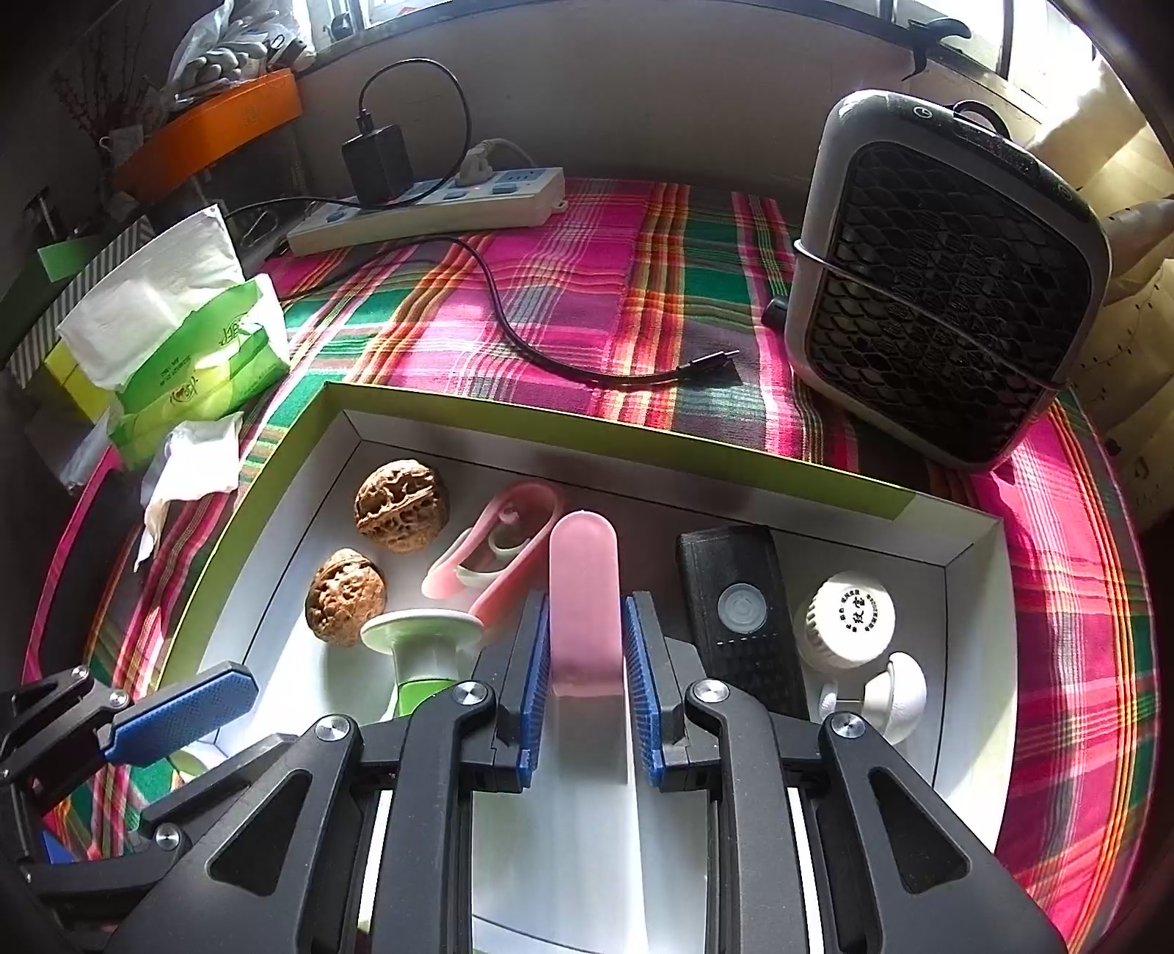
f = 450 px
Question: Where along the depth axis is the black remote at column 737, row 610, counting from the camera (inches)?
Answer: Around 4.2 inches.

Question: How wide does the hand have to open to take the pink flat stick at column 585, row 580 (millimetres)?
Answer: roughly 17 millimetres

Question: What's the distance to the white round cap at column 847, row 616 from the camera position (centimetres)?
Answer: It's roughly 10.4 centimetres from the lens.

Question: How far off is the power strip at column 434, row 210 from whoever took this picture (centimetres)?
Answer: Maybe 27.5 centimetres.

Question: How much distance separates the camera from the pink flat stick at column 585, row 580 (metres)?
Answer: Maybe 0.111 metres.

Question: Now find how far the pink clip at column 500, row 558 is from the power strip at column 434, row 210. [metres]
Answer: Roughly 0.286 metres.

